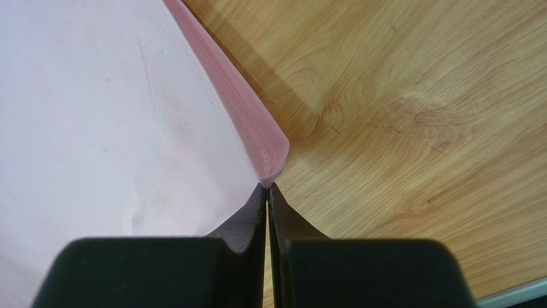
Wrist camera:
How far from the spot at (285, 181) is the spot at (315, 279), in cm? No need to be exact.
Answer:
Estimated: 16 cm.
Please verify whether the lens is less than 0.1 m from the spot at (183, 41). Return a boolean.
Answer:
false
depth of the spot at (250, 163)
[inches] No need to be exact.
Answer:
Roughly 7 in.
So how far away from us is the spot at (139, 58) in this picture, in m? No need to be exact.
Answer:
0.19 m, roughly.
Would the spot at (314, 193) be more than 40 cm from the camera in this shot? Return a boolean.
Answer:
false
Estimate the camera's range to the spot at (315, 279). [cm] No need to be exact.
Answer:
Around 3 cm.
